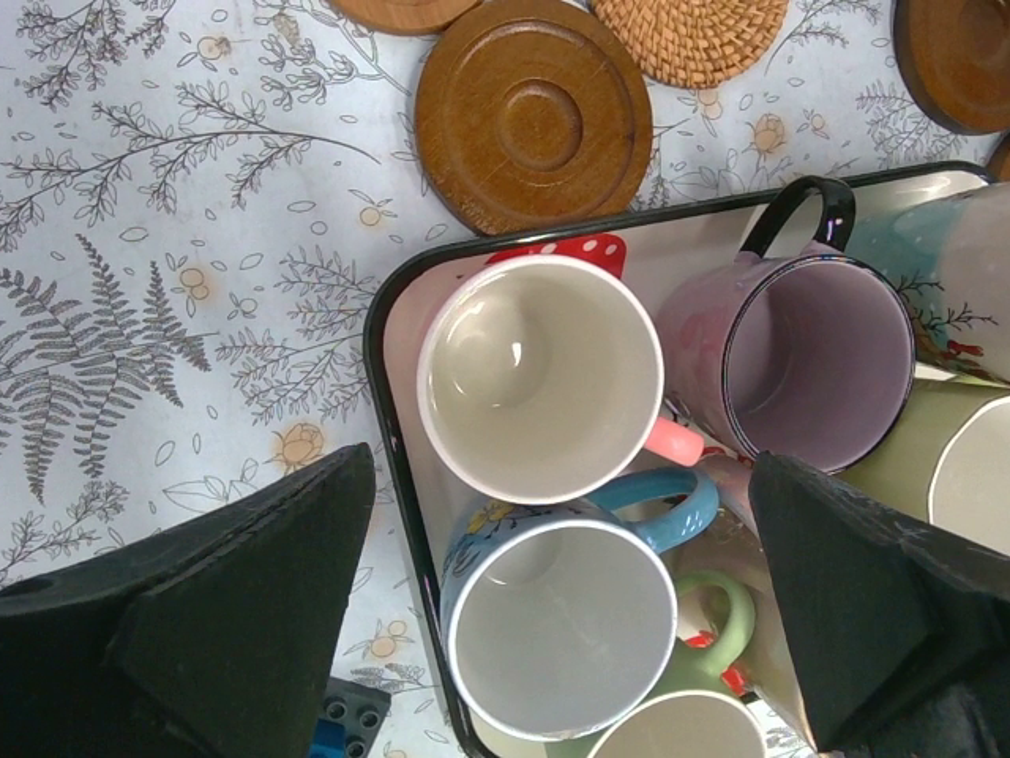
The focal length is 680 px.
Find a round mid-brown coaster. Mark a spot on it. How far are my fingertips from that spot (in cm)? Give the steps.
Where the fingertips would meet: pixel (564, 472), depth ≈ 14.9 cm
Round mid-brown coaster: pixel (531, 119), depth ≈ 30.8 cm
Ahead = object depth - fingertip depth = 30.8 - 14.9 = 15.9 cm
Right of the fingertips ≈ -1.8 cm
Down from the fingertips ≈ -14.0 cm
Total distance = sqrt(ahead^2 + right^2 + down^2) = sqrt(15.9^2 + (-1.8)^2 + (-14.0)^2) = 21.3 cm
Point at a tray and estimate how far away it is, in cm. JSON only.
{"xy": [680, 237], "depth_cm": 33.4}
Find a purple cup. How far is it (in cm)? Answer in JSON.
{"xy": [786, 340], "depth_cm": 34.7}
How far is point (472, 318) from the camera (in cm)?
30.6
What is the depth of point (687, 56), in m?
0.325
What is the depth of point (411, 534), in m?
0.315
